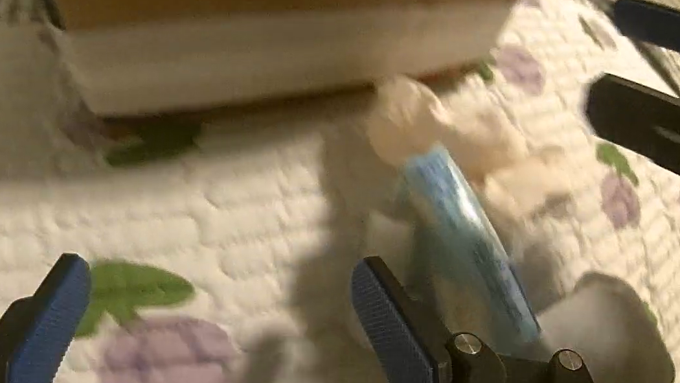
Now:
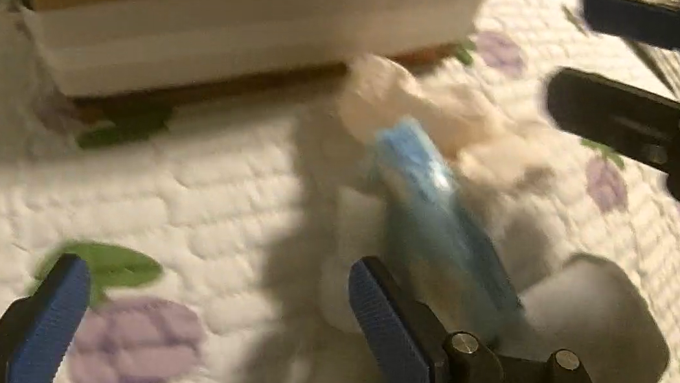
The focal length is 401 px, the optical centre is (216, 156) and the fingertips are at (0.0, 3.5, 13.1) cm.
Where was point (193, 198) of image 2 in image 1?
[223, 218]
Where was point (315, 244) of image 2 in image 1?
[341, 263]
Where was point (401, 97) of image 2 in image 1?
[429, 123]
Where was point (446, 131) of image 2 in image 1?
[471, 156]
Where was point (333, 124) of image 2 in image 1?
[361, 144]
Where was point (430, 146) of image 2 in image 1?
[457, 172]
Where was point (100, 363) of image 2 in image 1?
[131, 381]
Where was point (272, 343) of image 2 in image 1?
[299, 360]
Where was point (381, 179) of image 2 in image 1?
[410, 205]
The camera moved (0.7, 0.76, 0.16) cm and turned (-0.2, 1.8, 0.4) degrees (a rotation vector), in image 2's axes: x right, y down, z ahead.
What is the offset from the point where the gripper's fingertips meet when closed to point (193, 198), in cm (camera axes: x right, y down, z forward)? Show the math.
Match in image 1: (223, 218)
Lens distortion: small
With the camera's turn undone = (223, 218) rotated by (0.2, -1.8, -0.4) degrees = (211, 217)
Parallax in y = 217 - 198 = 19 px
Pixels from centre = 217 - 156 = 61 px
Depth = (focal length * move down - pixels from centre * move ahead) / parallax = (401 * 0.76 - 61 * 0.16) / 19 = (304.76 - 9.76) / 19 = 295 / 19 = 15.5 cm
Right of the camera = (x - centre x) * depth / focal length = (193 - 216) * 15.5 / 401 = -0.9 cm
Down from the camera = (y - centre y) * depth / focal length = (198 - 156) * 15.5 / 401 = 1.6 cm
From the fingertips = (right, down, depth) - fingertips = (-0.9, 1.6, 15.5) - (0.0, 3.5, 13.1) = (-0.9, -1.9, 2.4) cm
Between the fingers? no
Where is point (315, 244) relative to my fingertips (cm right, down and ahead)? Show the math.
Match in image 1: (341, 263)
Lens distortion: too large to triangulate
Depth by eye ≈ 14.9 cm
Right of the camera ≈ 3.8 cm
Down from the camera ≈ 3.4 cm
From the fingertips = (right, down, depth) - fingertips = (3.8, 3.4, 14.9) - (0.0, 3.5, 13.1) = (3.8, -0.1, 1.8) cm
Between the fingers? no
